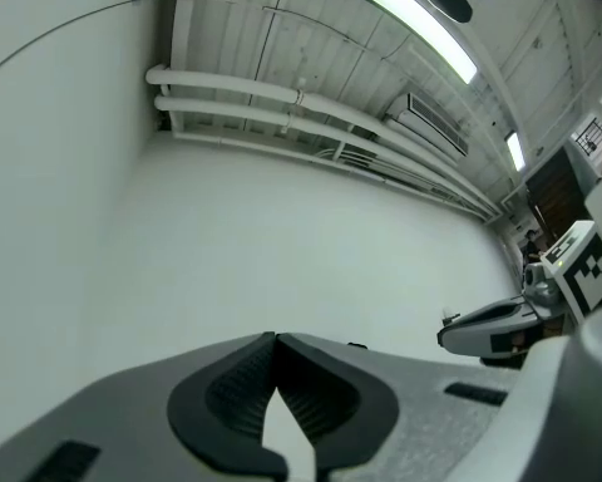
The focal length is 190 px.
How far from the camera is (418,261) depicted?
151.5cm

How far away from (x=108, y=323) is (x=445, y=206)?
12.706 feet

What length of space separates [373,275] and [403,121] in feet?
4.753

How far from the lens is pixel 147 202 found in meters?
0.841

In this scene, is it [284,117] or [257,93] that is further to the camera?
[284,117]

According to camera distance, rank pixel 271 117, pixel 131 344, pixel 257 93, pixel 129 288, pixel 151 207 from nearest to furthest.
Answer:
pixel 131 344 → pixel 129 288 → pixel 151 207 → pixel 257 93 → pixel 271 117

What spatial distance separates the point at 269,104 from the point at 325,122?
1.864ft

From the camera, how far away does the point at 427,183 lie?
7.546 feet

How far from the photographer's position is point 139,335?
546 millimetres

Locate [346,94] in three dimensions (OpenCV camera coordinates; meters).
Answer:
(0.450, -1.327, 1.481)

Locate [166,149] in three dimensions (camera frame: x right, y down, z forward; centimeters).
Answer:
(-96.4, -67.8, 109.4)

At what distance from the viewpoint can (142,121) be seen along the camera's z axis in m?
0.861

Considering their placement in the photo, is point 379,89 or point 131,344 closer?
point 131,344

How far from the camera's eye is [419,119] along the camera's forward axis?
1478 millimetres

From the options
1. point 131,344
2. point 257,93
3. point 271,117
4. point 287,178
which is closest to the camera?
point 131,344

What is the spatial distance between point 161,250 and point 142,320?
0.339 meters

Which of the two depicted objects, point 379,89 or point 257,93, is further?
point 379,89

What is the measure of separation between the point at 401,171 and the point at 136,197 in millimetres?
2491

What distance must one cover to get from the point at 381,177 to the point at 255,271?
5.520 feet

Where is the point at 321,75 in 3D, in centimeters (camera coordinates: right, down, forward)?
(21.2, -137.6, 130.0)

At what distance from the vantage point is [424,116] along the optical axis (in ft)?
4.783

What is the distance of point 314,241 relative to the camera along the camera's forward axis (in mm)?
1164

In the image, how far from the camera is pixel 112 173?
649mm
